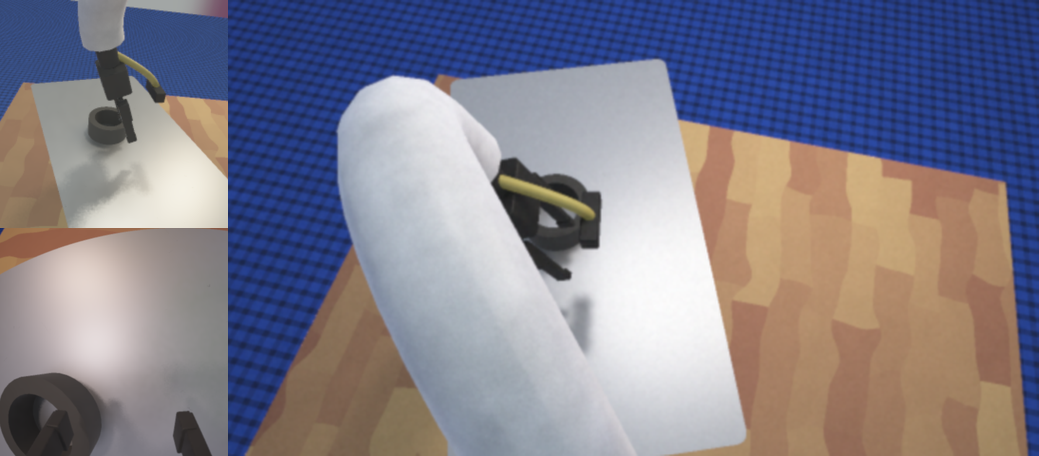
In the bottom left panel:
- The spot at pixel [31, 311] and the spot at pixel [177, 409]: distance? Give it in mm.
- Approx. 211 mm.
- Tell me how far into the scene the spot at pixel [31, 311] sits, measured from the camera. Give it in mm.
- Approx. 199 mm.
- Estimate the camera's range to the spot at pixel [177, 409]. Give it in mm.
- Approx. 158 mm.
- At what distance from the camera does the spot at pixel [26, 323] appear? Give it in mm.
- Approx. 198 mm.
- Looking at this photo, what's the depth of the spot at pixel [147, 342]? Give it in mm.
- Approx. 171 mm.
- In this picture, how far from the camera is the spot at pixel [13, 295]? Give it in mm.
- Approx. 208 mm.
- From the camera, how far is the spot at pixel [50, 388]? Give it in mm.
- Approx. 133 mm.
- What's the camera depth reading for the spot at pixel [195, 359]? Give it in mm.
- Approx. 161 mm.
